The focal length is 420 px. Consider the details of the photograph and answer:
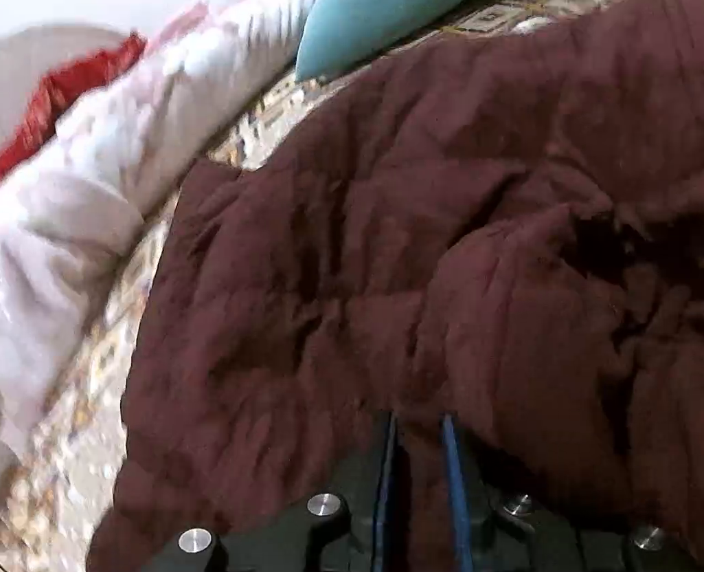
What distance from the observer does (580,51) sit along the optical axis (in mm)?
114

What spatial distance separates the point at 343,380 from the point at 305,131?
103mm

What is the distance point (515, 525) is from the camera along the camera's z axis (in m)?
0.06

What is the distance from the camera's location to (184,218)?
23.3 cm

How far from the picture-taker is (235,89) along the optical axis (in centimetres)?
63.5

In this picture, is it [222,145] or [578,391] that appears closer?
[578,391]

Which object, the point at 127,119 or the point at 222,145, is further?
the point at 222,145

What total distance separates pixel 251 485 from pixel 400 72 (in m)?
0.17

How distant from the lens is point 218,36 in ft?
2.00

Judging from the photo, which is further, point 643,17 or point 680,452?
point 643,17

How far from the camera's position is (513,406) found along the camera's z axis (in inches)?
3.32

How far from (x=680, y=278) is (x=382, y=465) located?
3.77 inches

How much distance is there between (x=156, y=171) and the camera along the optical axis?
1.838 feet

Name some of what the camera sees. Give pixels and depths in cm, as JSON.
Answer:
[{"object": "coat", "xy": [496, 225], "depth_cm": 12.1}]

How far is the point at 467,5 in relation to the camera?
505 millimetres

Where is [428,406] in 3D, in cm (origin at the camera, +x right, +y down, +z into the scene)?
(2.1, 3.4, 11.4)

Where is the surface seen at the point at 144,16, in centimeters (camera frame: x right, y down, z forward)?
(-85.1, -104.0, 125.3)

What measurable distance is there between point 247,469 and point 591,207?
0.14 m
